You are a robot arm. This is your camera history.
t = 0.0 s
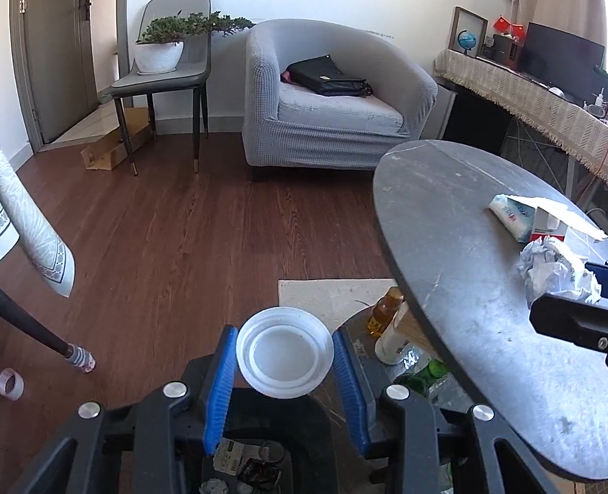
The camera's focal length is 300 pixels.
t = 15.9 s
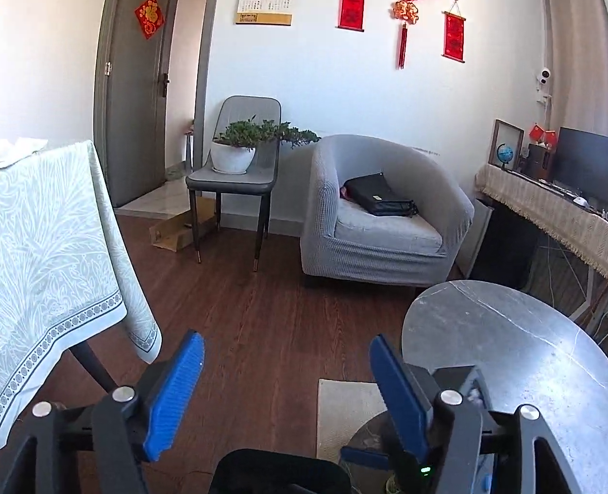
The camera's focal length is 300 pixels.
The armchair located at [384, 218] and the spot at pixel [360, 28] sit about 1098 millimeters from each other.
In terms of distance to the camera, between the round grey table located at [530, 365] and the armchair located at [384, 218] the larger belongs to the armchair.
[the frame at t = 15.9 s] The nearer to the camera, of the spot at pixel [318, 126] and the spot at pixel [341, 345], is the spot at pixel [341, 345].
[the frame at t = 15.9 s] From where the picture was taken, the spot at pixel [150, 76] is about 1975 millimeters away.
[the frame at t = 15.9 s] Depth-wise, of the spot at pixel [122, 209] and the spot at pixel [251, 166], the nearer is the spot at pixel [251, 166].
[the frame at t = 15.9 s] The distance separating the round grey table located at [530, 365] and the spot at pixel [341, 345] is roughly 786 millimeters.
